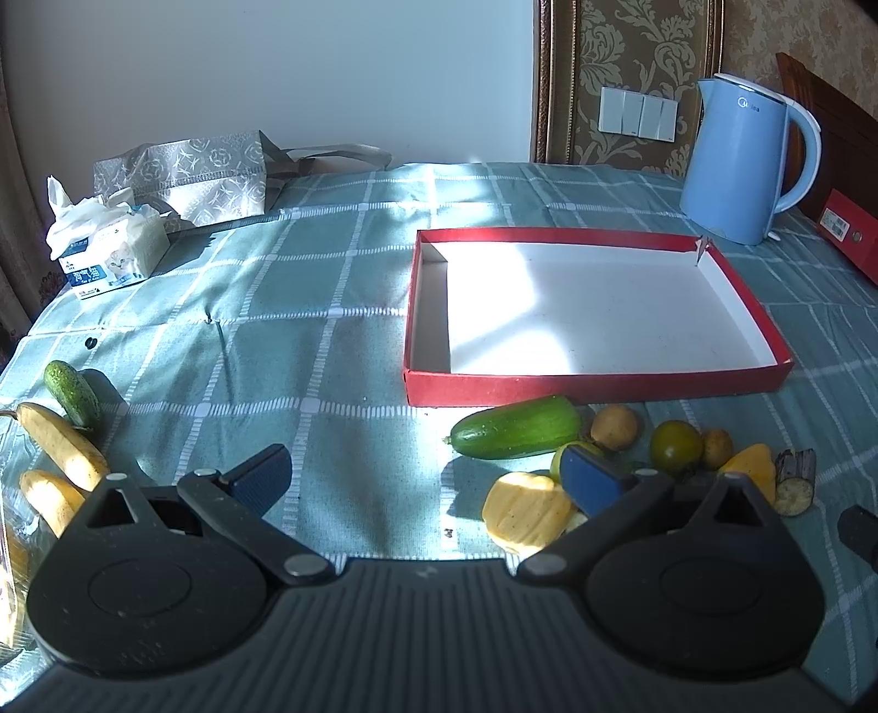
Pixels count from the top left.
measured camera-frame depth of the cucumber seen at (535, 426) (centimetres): 21.9
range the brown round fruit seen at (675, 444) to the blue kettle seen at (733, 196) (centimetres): 43.5
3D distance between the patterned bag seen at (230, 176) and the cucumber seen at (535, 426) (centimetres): 49.5
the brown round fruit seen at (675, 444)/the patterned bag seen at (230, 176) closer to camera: brown round fruit
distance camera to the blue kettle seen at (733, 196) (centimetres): 41.4
